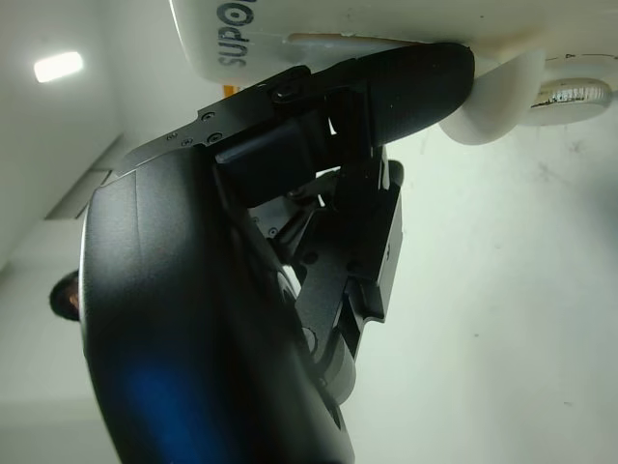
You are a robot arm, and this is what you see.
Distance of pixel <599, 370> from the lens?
114 millimeters
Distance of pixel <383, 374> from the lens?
270 millimeters
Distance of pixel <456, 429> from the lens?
186 millimeters
